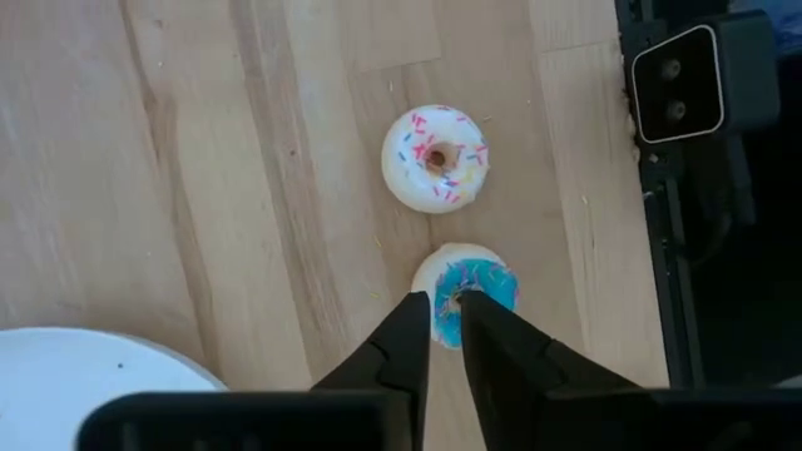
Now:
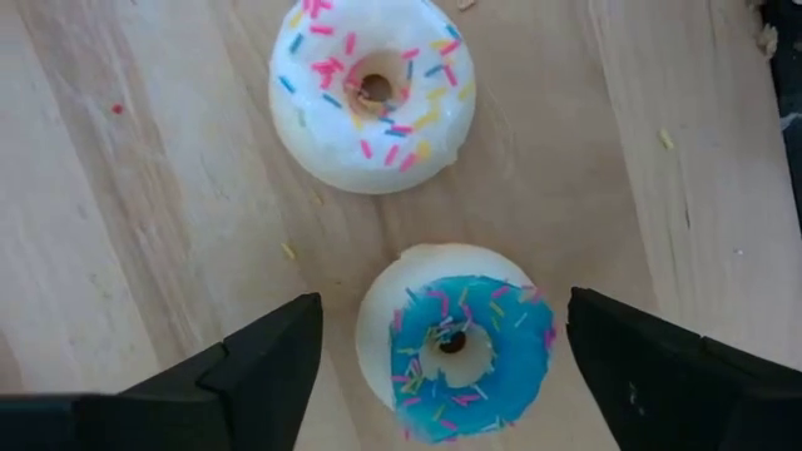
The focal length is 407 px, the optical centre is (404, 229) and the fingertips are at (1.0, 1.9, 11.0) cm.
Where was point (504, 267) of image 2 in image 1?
[494, 257]
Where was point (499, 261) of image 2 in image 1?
[491, 254]
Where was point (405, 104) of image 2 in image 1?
[454, 170]
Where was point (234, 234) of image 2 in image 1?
[348, 229]
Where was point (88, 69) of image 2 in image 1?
[279, 129]
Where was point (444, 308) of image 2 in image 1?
[464, 275]
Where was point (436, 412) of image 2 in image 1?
[455, 329]
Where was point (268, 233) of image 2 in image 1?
[367, 231]
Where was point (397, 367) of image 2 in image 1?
[438, 304]
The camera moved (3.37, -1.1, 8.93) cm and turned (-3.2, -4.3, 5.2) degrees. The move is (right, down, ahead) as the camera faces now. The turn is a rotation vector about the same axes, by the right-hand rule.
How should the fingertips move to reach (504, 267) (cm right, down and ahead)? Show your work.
In image 1: (494, 257)
Lens distortion: small
With the camera's turn undone = (494, 257) rotated by (3.2, 4.3, -5.2) degrees = (528, 225)
Disparity in y = 225 - 267 = -42 px
Pixels from centre = 225 - 229 = -4 px
Depth = (focal length · move down - pixels from centre · move ahead) / disparity = (407 · (-1.1) - (-4) · 8.93) / (-42) = (-447.7 - (-35.72)) / (-42) = -411.98 / (-42) = 9.8 cm
Right of the camera = (x - centre x) · depth / focal length = (504 - 404) · 9.8 / 407 = 2.4 cm
Down from the camera = (y - centre y) · depth / focal length = (267 - 229) · 9.8 / 407 = 0.9 cm
Offset = (right, down, depth) - fingertips = (2.4, 0.9, 9.8) - (1.0, 1.9, 11.0) = (1.4, -1.0, -1.2) cm
Would the fingertips close on that exact spot? maybe
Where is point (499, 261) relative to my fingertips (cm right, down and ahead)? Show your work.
In image 1: (491, 254)
Lens distortion: small
With the camera's turn undone = (491, 254) rotated by (3.2, 4.3, -5.2) degrees = (524, 222)
Disparity in y = 222 - 261 = -39 px
Pixels from centre = 222 - 229 = -7 px
Depth = (focal length · move down - pixels from centre · move ahead) / disparity = (407 · (-1.1) - (-7) · 8.93) / (-39) = (-447.7 - (-62.51)) / (-39) = -385.19 / (-39) = 9.9 cm
Right of the camera = (x - centre x) · depth / focal length = (499 - 404) · 9.9 / 407 = 2.3 cm
Down from the camera = (y - centre y) · depth / focal length = (261 - 229) · 9.9 / 407 = 0.8 cm
Offset = (right, down, depth) - fingertips = (2.3, 0.8, 9.9) - (1.0, 1.9, 11.0) = (1.3, -1.1, -1.1) cm
Would the fingertips close on that exact spot? maybe
